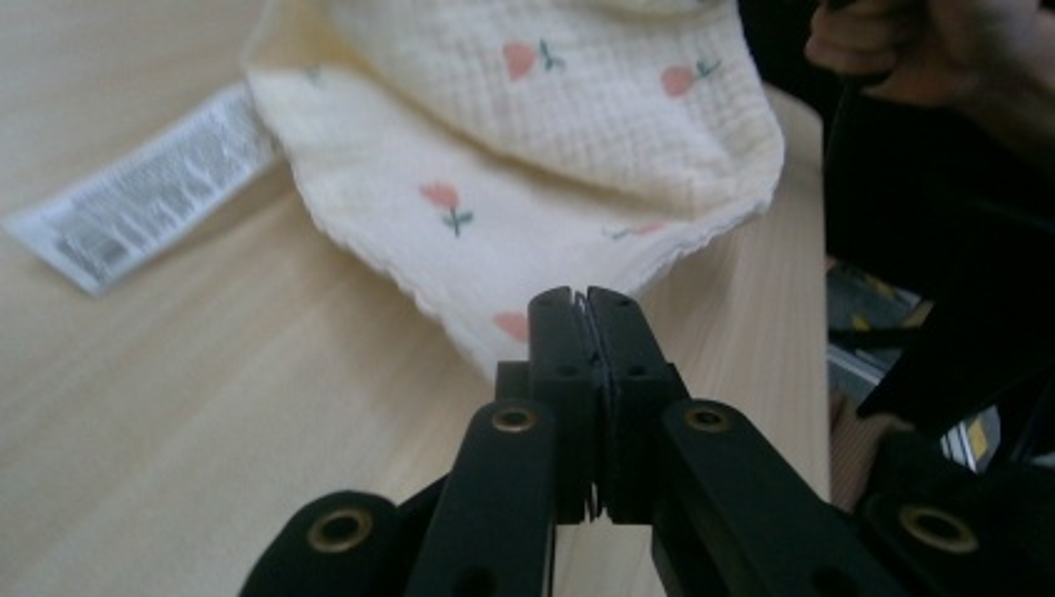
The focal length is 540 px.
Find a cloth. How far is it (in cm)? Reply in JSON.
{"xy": [533, 143], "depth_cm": 21.4}
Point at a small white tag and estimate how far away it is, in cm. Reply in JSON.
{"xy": [125, 212], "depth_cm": 17.5}
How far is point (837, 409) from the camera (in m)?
0.316
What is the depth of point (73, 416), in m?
0.133
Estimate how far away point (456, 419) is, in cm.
16.5
